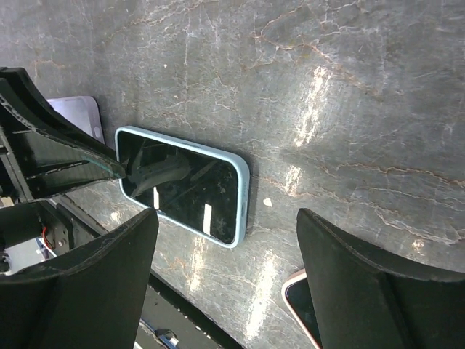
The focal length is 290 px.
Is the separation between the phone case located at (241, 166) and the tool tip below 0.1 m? yes
